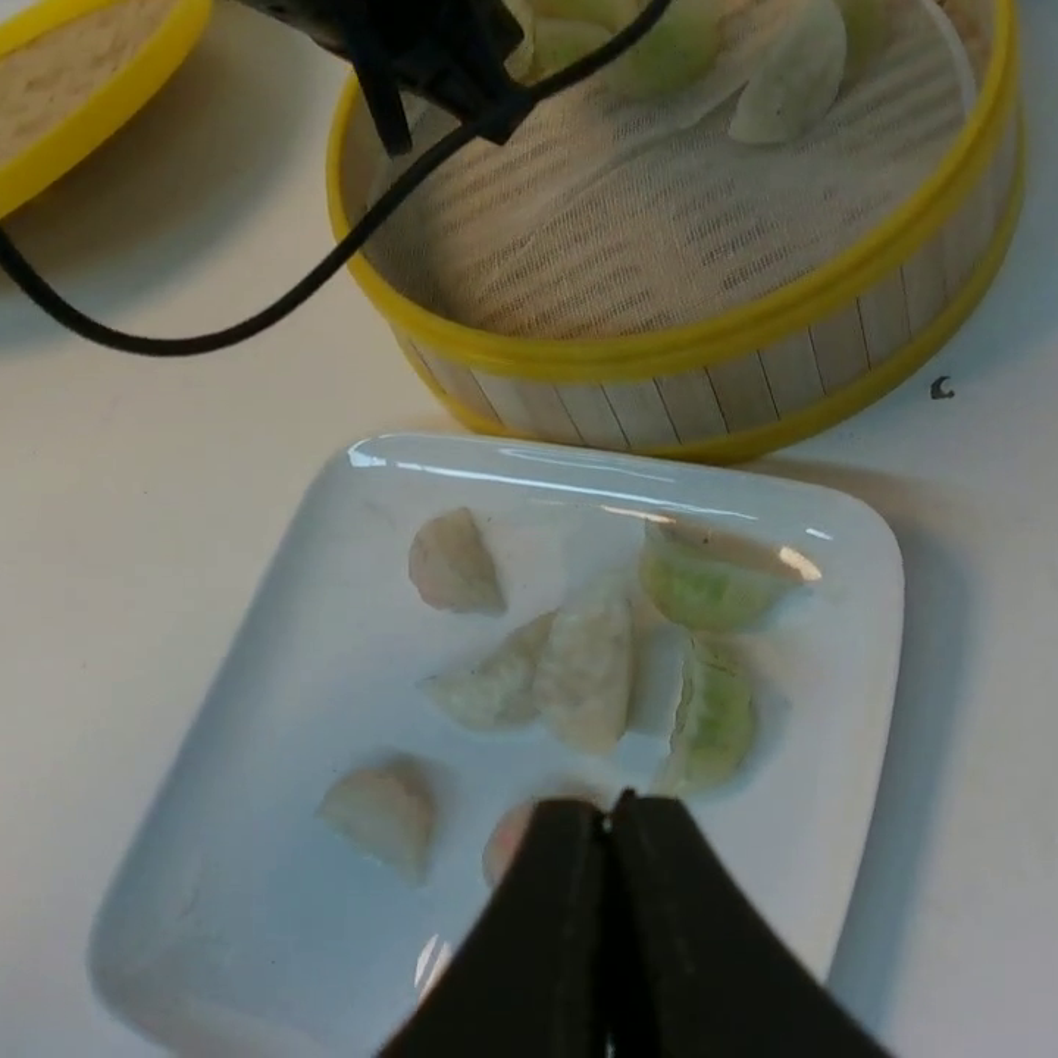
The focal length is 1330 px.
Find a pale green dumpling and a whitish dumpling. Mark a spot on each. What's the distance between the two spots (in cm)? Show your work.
Pale green dumpling: pixel (714, 725), depth ≈ 42.5 cm
Whitish dumpling: pixel (453, 567), depth ≈ 49.3 cm
Offset across the image ≈ 10.2 cm
Depth offset = 49.3 − 42.5 = 6.8 cm
Distance = √(offset across the image² + depth offset²) = √(10.2² + 6.8²) = 12.3 cm
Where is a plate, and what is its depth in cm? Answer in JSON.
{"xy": [271, 945], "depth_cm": 45.0}
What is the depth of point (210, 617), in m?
0.531
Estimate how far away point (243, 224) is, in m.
0.646
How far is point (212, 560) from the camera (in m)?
0.545
